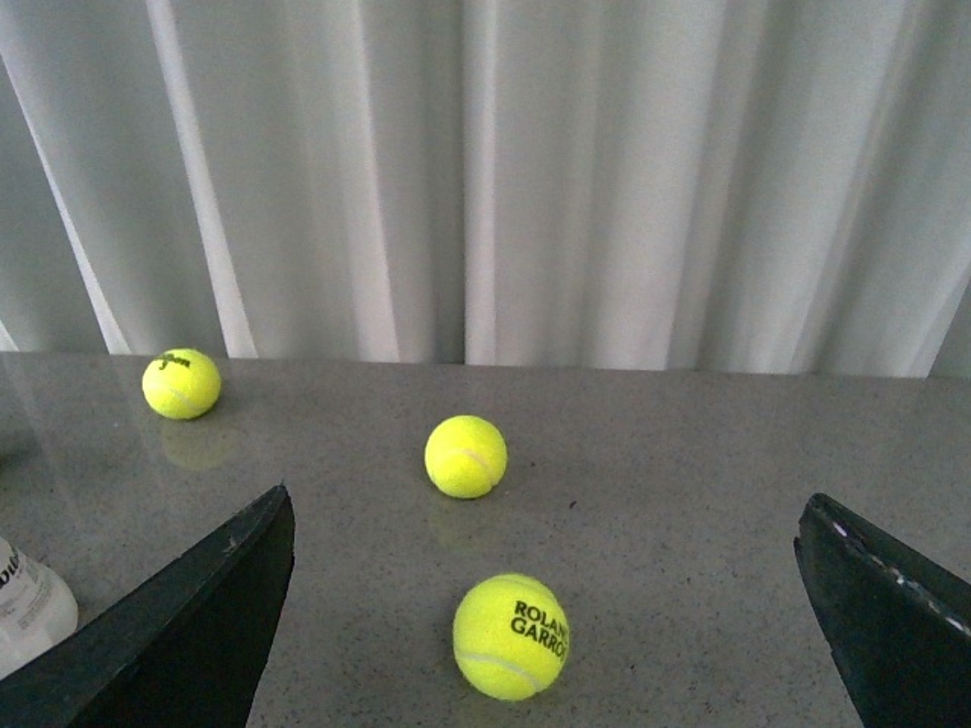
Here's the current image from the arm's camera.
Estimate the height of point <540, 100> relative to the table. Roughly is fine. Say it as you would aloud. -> Twenty-nine centimetres
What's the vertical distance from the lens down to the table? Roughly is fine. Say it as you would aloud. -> Thirty-four centimetres
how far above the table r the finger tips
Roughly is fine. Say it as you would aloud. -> Twenty-eight centimetres
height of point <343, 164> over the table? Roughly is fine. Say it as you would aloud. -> Twenty-three centimetres
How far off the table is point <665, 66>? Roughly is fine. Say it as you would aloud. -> Thirty-two centimetres
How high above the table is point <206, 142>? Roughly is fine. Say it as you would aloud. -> Twenty-five centimetres
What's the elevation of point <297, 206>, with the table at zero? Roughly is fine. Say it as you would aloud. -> Eighteen centimetres
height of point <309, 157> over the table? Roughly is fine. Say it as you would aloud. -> Twenty-three centimetres
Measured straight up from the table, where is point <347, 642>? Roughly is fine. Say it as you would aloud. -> Zero centimetres
